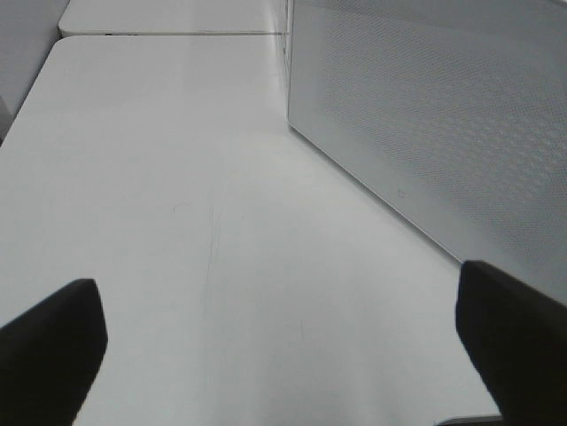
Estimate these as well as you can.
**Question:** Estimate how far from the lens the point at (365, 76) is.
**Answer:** 40.8 cm

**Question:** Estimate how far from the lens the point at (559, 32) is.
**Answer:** 26.6 cm

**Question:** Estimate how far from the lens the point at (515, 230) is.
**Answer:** 35.5 cm

